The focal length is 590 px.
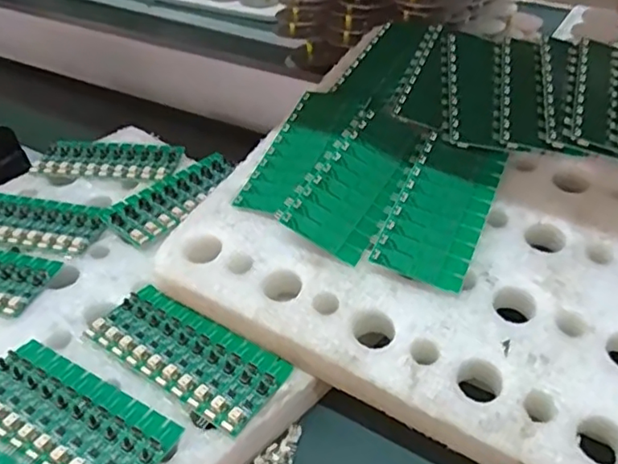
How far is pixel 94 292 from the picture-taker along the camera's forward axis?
44.5 centimetres

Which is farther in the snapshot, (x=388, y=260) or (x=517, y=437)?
(x=388, y=260)

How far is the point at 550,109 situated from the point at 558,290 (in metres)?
0.157

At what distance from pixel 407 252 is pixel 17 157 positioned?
452mm

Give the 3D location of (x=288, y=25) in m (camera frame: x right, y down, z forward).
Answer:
(-0.026, -0.264, 0.749)

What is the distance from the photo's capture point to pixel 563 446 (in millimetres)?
317

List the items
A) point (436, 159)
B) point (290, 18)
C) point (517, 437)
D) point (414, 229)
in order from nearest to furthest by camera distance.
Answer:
point (517, 437), point (414, 229), point (436, 159), point (290, 18)

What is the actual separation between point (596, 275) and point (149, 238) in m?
0.336

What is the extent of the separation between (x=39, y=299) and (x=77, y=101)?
1.548 feet

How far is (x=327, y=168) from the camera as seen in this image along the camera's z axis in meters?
0.446

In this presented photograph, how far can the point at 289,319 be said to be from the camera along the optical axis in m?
0.381

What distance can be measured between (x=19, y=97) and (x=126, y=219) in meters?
0.437

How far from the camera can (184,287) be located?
0.416m

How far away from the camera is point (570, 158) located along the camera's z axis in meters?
0.445

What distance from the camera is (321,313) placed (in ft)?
1.253

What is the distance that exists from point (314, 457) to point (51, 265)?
10.09 inches

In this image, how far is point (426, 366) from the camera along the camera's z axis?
1.157 ft

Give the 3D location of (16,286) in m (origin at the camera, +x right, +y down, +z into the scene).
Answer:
(-0.225, 0.042, 0.449)

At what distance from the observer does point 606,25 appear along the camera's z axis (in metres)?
0.946

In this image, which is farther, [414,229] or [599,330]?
[414,229]

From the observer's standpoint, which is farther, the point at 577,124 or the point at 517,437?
the point at 577,124

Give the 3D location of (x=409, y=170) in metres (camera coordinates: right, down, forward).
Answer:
(0.077, -0.047, 0.444)

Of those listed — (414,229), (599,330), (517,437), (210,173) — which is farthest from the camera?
(210,173)
